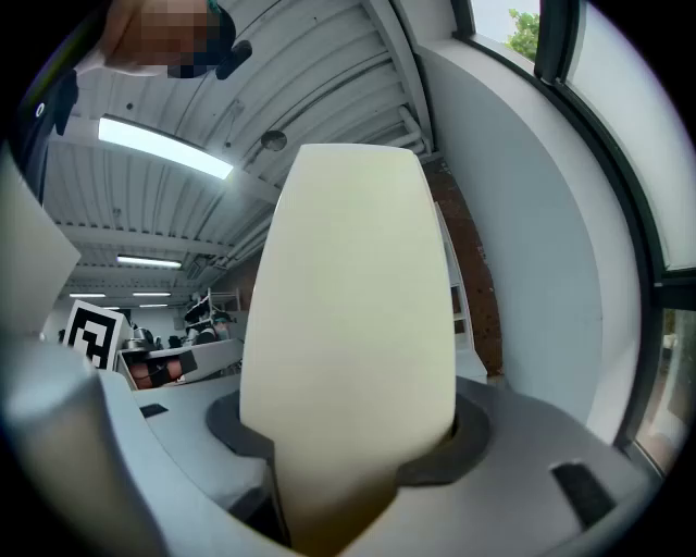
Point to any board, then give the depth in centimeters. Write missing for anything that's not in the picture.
<348, 306>, 6 centimetres

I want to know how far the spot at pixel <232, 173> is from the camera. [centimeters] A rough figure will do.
I'd estimate 136 centimetres.

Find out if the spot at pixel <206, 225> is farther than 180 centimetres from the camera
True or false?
true

